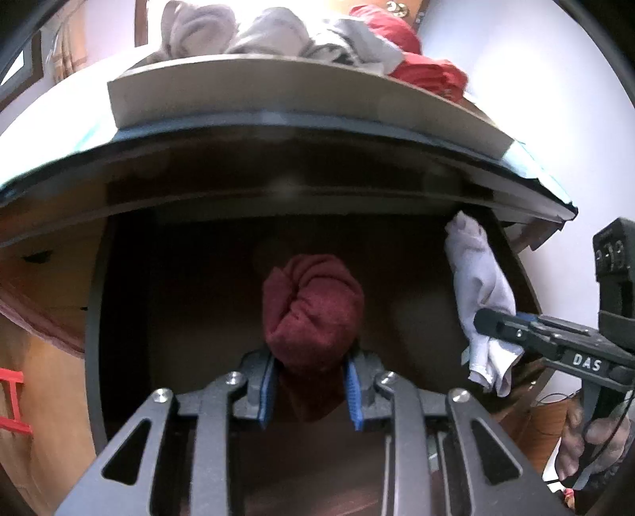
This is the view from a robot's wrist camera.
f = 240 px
[INFO] depth to point column 183, row 430: 6.2 centimeters
[INFO] estimated 3D distance, point column 183, row 430 to point column 434, row 225: 36.0 centimeters
[INFO] point column 510, row 280 z-depth: 23.3 centimeters
[INFO] nearest pick (point column 389, row 301, point column 285, row 355): point column 285, row 355
[INFO] farther object (point column 163, row 226 | point column 289, row 185): point column 163, row 226
[INFO] camera-to-point column 434, row 225 distance: 31.6 centimeters
[INFO] Distance (point column 163, row 226, point column 285, row 355): 21.9 centimeters
